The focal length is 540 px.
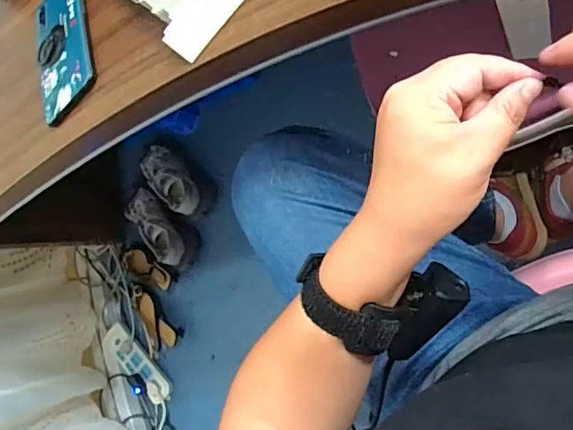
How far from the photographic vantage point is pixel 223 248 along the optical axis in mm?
1241

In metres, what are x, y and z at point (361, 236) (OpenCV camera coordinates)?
(0.039, 0.011, 0.278)

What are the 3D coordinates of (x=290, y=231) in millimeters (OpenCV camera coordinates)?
(4, 15, 523)

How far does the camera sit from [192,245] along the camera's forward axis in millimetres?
1298

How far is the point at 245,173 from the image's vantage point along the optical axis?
21.67 inches

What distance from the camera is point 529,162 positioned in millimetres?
789

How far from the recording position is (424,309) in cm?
33.0

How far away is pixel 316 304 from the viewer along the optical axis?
0.31 meters

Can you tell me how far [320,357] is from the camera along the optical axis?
0.31 metres

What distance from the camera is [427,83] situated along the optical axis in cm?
24.6

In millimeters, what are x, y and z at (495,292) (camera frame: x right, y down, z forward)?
(194, 71, 470)

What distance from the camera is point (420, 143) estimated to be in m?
0.25
